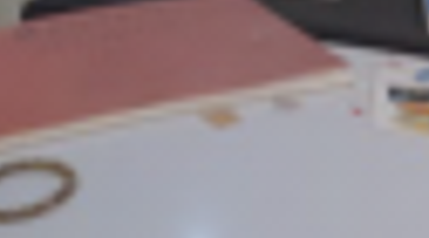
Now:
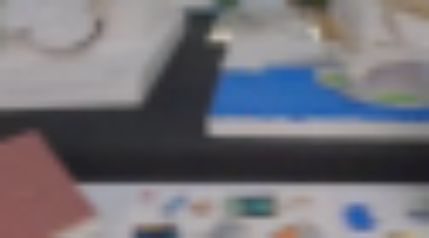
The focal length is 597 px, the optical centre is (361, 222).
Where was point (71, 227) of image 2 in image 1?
[317, 74]
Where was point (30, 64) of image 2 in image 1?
out of view
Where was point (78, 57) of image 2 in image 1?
out of view
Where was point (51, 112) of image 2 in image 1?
out of view
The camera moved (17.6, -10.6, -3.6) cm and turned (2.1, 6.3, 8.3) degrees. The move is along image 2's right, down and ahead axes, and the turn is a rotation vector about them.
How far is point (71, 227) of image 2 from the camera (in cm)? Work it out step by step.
Match in image 1: (317, 74)
Lens distortion: too large to triangulate
Depth by eye: about 54.5 cm
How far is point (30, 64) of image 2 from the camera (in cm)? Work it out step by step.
Match in image 1: out of view, so can't triangulate
Depth by eye: about 86.5 cm
